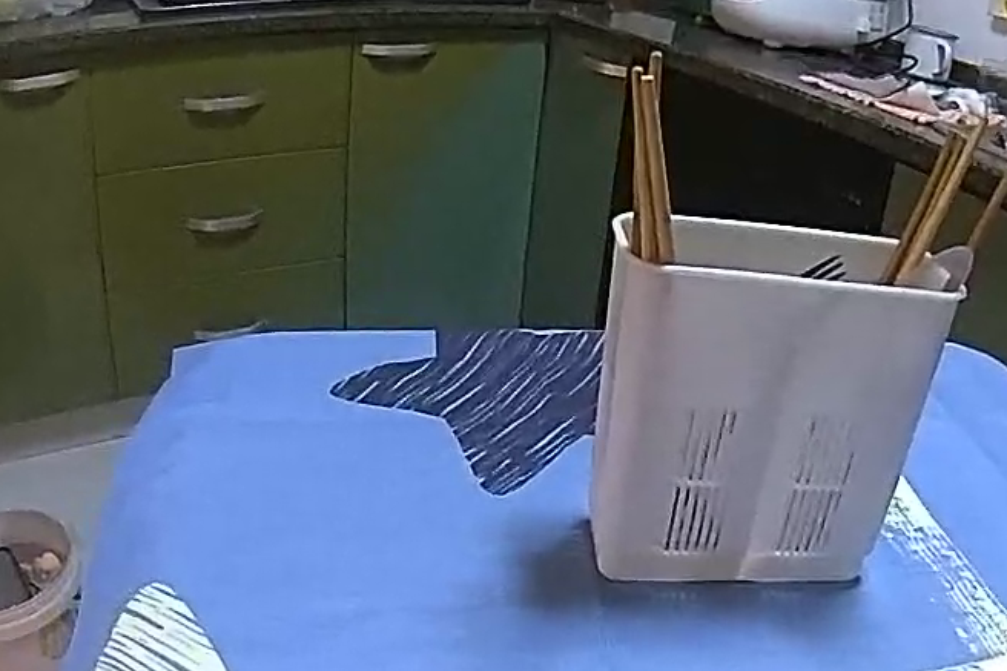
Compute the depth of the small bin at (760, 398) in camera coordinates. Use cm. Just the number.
38.1
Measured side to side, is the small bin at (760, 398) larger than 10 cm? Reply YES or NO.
YES
